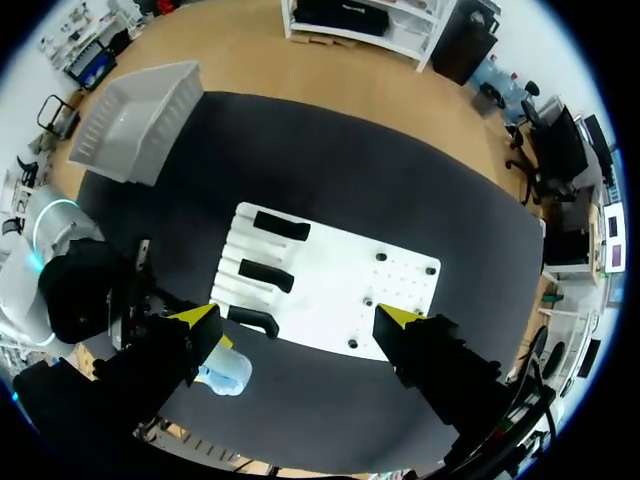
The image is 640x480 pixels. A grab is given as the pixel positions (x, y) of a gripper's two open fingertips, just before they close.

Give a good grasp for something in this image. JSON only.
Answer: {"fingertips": [[252, 331], [260, 302]]}

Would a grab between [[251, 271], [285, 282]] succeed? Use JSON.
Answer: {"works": false, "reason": "too_narrow"}

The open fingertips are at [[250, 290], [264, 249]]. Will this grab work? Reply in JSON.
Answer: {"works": true}

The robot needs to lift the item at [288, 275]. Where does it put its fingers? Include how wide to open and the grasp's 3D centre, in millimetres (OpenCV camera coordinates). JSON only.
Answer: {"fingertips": [[263, 290], [273, 257]], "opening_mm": 43, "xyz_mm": [-46, 50, 253]}

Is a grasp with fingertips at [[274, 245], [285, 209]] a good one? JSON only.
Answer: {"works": true}

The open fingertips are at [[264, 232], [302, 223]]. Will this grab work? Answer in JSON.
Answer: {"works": false, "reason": "too_narrow"}

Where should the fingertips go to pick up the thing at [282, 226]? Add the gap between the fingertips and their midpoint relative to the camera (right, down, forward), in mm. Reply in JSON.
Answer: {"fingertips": [[277, 244], [288, 212]], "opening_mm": 42, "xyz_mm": [-29, -7, 259]}

